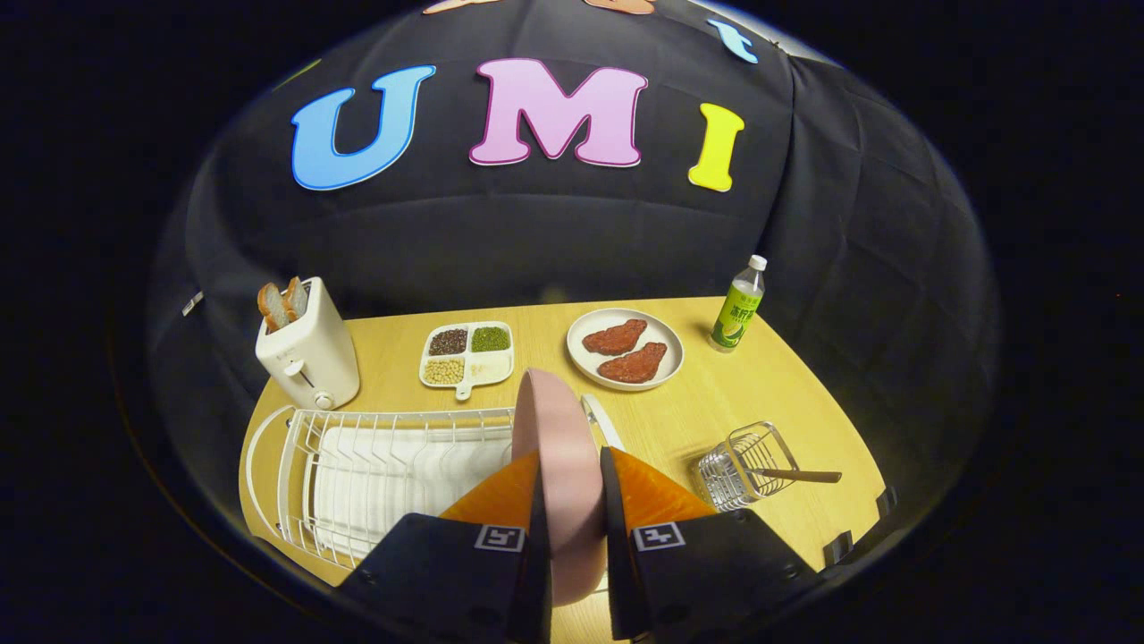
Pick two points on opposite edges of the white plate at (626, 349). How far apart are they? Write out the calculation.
Physical size ~ 19.9 cm
Edge pixels: (567, 349), (683, 349)
Apparent size = 683 - 567 = 116 px
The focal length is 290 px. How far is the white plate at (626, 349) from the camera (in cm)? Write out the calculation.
Depth = focal length * physical size / apparent size = 290 * 19.9 / 116 = 49.8 cm
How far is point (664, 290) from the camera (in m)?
0.775
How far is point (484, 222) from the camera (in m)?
0.496
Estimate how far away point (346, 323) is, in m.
0.477
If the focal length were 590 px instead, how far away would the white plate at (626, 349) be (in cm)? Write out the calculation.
Depth = focal length * physical size / apparent size = 590 * 19.9 / 116 = 101.2 cm
